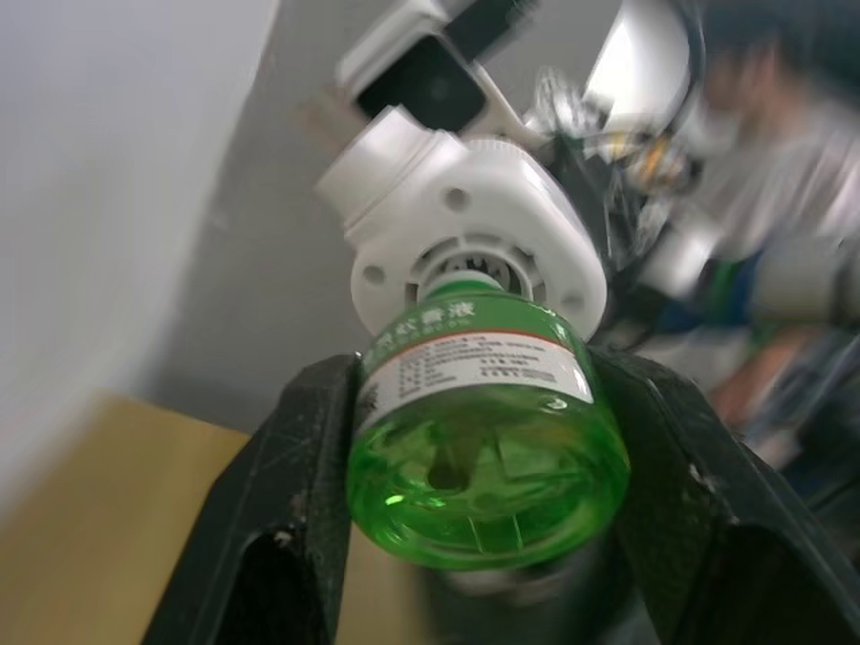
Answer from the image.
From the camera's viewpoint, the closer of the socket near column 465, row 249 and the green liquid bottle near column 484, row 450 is the green liquid bottle.
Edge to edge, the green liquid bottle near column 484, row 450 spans 4 cm.
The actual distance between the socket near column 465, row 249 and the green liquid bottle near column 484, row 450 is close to 5 cm.
